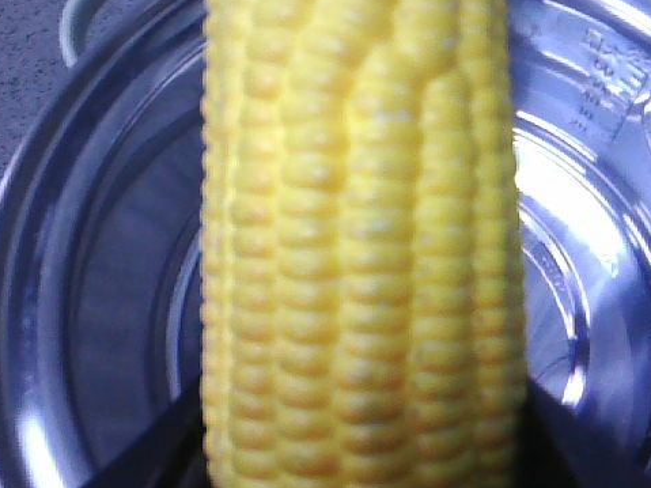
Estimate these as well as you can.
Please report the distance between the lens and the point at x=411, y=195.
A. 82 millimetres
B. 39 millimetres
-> A
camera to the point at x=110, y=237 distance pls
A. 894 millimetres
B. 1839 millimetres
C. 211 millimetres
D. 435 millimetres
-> C
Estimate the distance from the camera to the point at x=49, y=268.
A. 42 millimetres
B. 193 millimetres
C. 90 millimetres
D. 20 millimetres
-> B
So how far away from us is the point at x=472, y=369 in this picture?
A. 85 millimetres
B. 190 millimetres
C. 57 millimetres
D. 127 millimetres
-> A
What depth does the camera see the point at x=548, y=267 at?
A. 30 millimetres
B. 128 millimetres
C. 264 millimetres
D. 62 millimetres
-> C
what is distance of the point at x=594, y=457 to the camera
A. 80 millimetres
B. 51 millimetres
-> A
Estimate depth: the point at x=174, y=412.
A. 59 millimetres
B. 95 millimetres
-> B
